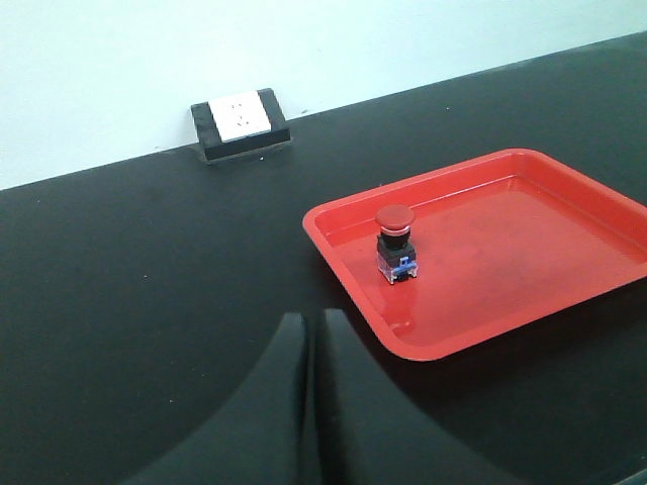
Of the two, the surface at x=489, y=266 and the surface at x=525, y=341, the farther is the surface at x=489, y=266.
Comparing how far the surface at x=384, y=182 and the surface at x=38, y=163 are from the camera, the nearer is the surface at x=384, y=182.
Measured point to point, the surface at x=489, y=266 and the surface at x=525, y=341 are 10 cm apart.
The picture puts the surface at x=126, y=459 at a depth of 39 cm.
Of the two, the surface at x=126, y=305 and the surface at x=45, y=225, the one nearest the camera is the surface at x=126, y=305.
